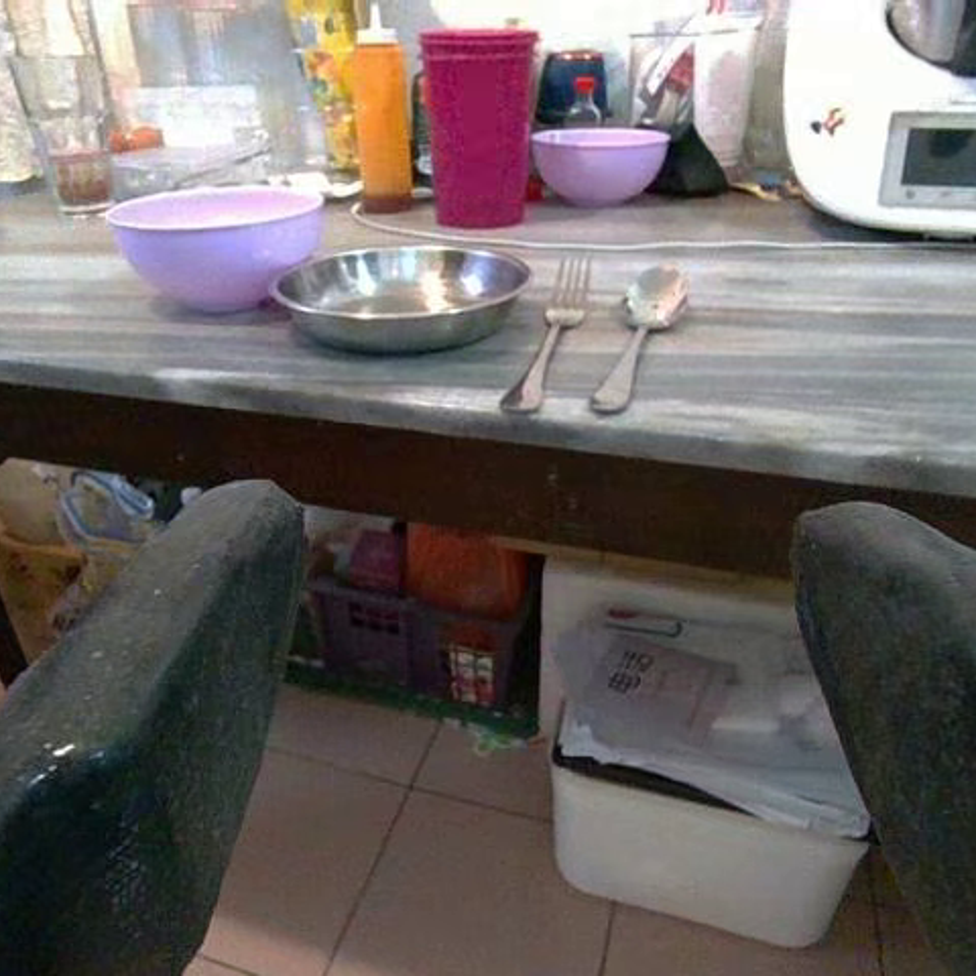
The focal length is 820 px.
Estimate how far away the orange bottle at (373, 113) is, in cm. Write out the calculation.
True span ≈ 5.4 cm
Edges: (353, 115), (408, 112)
Span in the image = √((408 - 353)² + (115 - 112)²) = 55 px
Depth = focal length · true span / span in the image = 820 · 5.4 / 55 = 80.5 cm
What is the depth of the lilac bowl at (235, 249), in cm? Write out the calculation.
True span ≈ 12.6 cm
Edges: (118, 249), (316, 249)
Span in the image = 316 - 118 = 198 px
Depth = focal length · true span / span in the image = 820 · 12.6 / 198 = 52.2 cm
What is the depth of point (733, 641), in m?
0.921
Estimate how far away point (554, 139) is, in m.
0.878
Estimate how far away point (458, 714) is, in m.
1.210
